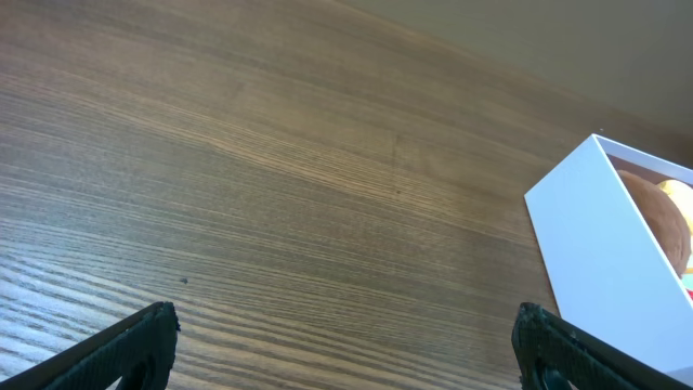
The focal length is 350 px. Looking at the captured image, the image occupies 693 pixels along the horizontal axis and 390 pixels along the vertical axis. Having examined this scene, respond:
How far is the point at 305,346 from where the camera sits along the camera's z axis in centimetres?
21.1

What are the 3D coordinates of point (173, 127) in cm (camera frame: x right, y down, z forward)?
(-14.2, -5.6, 28.5)

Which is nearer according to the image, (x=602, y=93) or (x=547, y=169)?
(x=547, y=169)

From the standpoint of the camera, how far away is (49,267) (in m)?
0.194

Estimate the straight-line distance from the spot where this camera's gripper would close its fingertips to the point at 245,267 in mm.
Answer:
151

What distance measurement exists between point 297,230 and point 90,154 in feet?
0.509

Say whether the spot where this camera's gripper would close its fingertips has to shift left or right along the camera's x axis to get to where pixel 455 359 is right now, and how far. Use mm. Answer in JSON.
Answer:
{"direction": "right", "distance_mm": 73}

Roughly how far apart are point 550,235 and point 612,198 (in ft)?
0.211

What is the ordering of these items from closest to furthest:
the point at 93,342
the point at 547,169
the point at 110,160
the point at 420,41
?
the point at 93,342
the point at 110,160
the point at 547,169
the point at 420,41

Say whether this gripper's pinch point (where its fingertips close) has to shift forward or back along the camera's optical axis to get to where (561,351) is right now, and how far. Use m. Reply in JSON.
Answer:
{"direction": "back", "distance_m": 0.020}

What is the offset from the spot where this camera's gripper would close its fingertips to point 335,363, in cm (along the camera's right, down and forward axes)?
(-0.7, 6.6, 11.4)

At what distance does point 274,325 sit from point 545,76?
2.008 ft

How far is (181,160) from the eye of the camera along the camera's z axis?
0.875 ft

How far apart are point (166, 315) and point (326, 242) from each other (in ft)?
0.571

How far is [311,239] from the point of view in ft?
0.849

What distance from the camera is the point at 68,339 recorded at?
177 millimetres

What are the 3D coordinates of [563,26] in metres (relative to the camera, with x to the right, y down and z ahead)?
(0.334, -0.262, 0.538)

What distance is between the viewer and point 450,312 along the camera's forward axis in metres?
0.256

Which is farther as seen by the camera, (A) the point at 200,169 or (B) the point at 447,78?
(B) the point at 447,78

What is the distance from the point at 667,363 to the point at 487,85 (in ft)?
1.347

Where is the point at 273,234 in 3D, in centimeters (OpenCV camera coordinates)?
(-5.3, 2.7, 25.2)

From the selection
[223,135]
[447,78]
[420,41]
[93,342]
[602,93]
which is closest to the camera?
[93,342]

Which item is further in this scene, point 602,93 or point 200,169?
point 602,93

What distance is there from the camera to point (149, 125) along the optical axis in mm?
278

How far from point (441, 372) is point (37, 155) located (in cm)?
30.3

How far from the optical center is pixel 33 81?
0.884 feet

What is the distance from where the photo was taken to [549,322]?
8.0 cm
